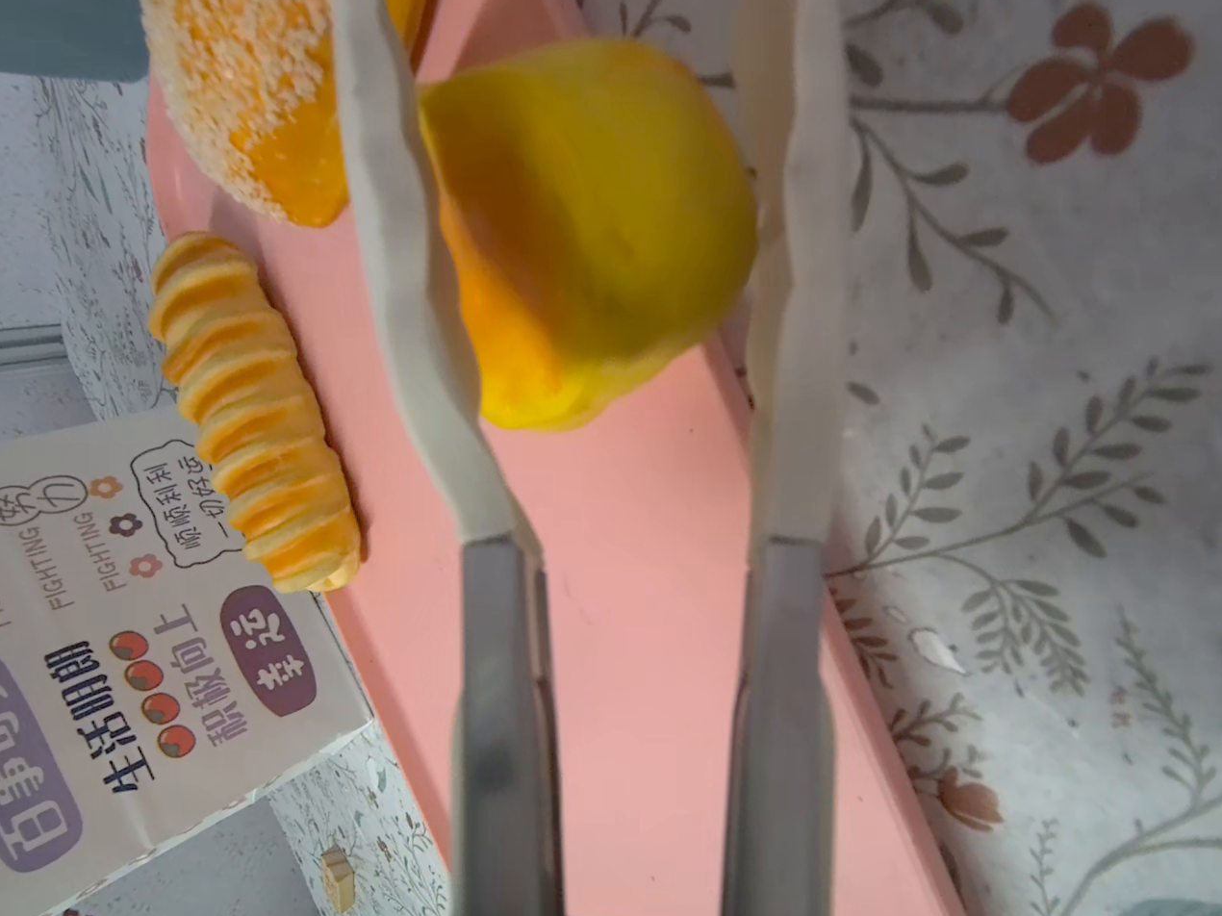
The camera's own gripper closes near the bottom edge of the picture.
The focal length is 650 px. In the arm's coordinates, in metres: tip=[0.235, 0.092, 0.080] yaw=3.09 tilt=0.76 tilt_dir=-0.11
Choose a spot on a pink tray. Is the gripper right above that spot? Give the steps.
Pink tray: pixel (629, 490)
Going straight down, the gripper lands at: (845, 693)
Offset right in the picture ~ -0.063 m
Offset up in the picture ~ 0.027 m
Picture right, in the arm's axes = (cos(yaw), sin(yaw)) = (cos(3.09), sin(3.09)) = (-0.999, 0.052)
Picture up, in the arm's axes = (-sin(yaw), cos(yaw)) = (-0.052, -0.999)
Move = offset right * picture right + offset up * picture up = -0.063 * (-0.999, 0.052) + 0.027 * (-0.052, -0.999) = (0.062, -0.030) m
Target = tip + move = (0.235, 0.092) + (0.062, -0.030) = (0.297, 0.062) m
Distance to move = sqrt(0.062**2 + (-0.030)**2) = 0.069 m
Lined up (within 0.02 m)? 0.069 >= 0.02, so no
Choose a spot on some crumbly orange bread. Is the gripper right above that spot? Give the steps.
Crumbly orange bread: pixel (232, 353)
Going straight down, the gripper lands at: (845, 693)
Offset right in the picture ~ -0.255 m
Offset up in the picture ~ 0.041 m
Picture right, in the arm's axes = (cos(yaw), sin(yaw)) = (cos(3.09), sin(3.09)) = (-0.999, 0.052)
Picture up, in the arm's axes = (-sin(yaw), cos(yaw)) = (-0.052, -0.999)
Move = offset right * picture right + offset up * picture up = -0.255 * (-0.999, 0.052) + 0.041 * (-0.052, -0.999) = (0.253, -0.054) m
Target = tip + move = (0.235, 0.092) + (0.253, -0.054) = (0.488, 0.038) m
Distance to move = sqrt(0.253**2 + (-0.054)**2) = 0.259 m
Lined up (within 0.02 m)? 0.259 >= 0.02, so no
